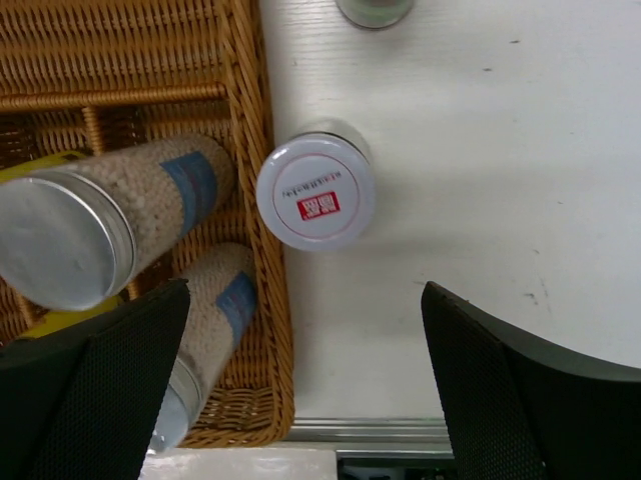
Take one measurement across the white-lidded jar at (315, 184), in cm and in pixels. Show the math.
Actual span ~ 6.0 cm
Edge pixels: (257, 189), (374, 181)
Apparent span = sqrt((374 - 257)**2 + (189 - 181)**2) = 117 px
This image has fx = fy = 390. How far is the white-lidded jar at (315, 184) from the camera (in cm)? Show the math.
Depth = focal length * actual span / apparent span = 390 * 6.0 / 117 = 20.0 cm
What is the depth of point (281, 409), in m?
0.300
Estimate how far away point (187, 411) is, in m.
0.175
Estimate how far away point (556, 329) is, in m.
0.321
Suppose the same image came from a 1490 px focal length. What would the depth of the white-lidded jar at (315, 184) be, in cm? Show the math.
Depth = focal length * actual span / apparent span = 1490 * 6.0 / 117 = 76.4 cm
